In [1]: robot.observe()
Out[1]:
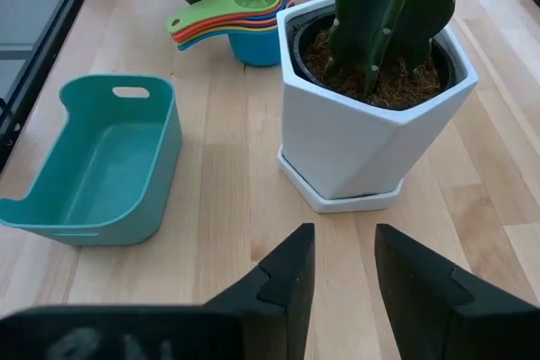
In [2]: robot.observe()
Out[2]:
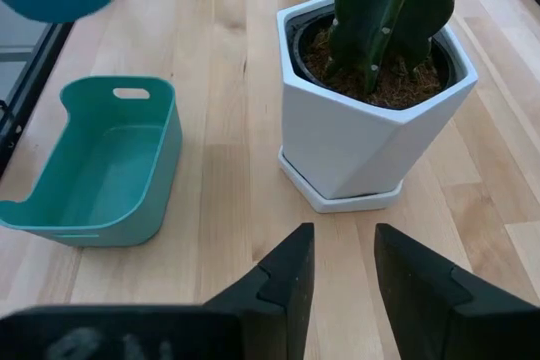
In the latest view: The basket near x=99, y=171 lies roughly 303 millimeters from the fingertips.
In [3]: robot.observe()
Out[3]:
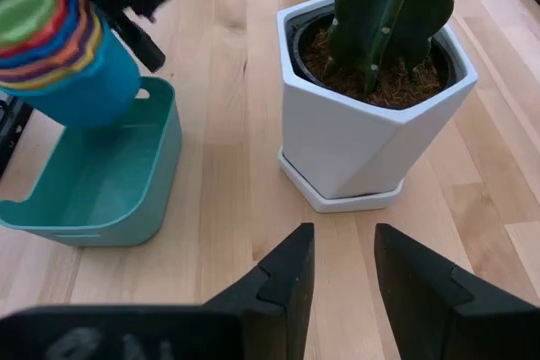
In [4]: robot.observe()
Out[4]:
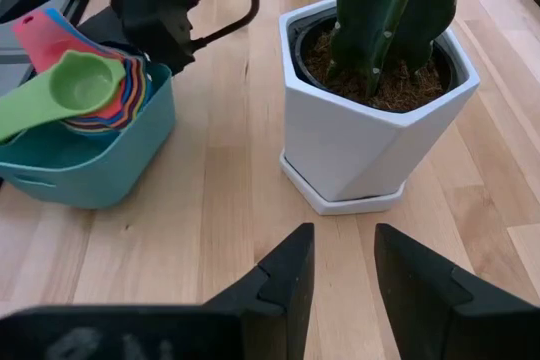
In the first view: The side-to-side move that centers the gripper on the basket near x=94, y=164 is 230 millimeters left.
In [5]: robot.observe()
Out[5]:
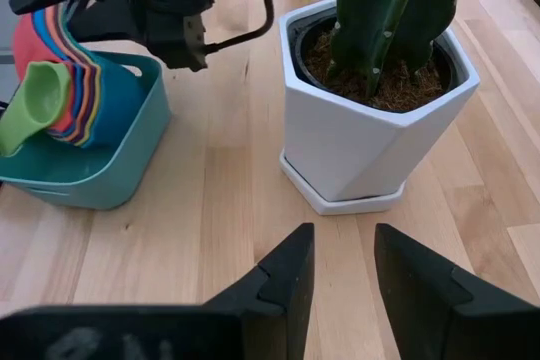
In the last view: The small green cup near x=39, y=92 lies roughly 276 millimeters from the fingertips.
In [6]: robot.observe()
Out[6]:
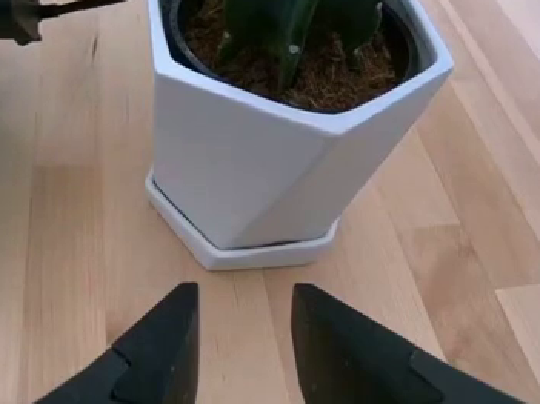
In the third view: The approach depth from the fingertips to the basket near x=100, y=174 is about 195 millimeters.
